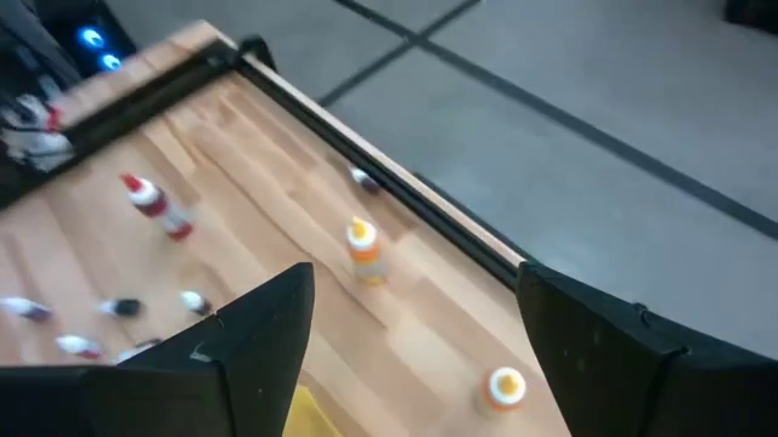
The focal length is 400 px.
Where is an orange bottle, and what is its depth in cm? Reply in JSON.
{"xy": [360, 232], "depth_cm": 38.4}
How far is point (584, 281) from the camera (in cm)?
131.9
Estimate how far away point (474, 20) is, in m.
2.116
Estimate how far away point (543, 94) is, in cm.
179.2
